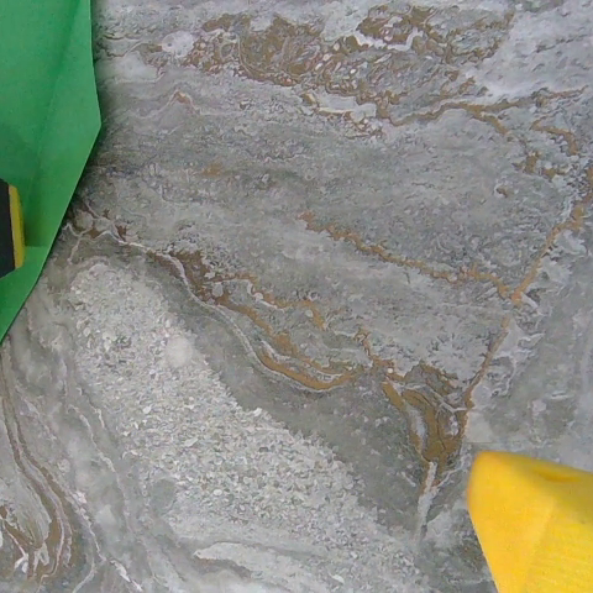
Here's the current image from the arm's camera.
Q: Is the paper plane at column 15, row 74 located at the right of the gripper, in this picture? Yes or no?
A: No
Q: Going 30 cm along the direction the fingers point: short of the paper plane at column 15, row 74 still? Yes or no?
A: No
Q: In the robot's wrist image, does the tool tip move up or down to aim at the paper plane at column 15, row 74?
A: Up
